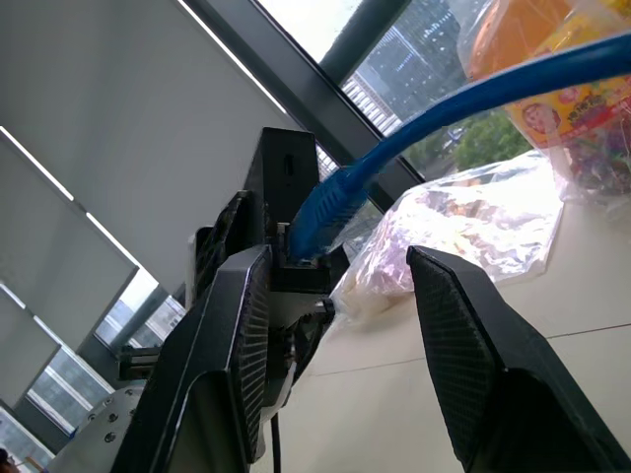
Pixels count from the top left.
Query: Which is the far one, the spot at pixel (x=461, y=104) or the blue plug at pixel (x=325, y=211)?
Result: The blue plug at pixel (x=325, y=211).
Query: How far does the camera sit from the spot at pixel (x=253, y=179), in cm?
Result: 14.1 cm.
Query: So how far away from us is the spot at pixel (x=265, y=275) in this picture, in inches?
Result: 4.1 in.
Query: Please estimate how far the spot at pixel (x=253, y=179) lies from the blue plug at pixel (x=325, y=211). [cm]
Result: 6.1 cm.
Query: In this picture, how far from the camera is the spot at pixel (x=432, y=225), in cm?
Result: 52.3 cm.
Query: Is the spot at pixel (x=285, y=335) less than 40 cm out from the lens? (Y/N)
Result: Y.
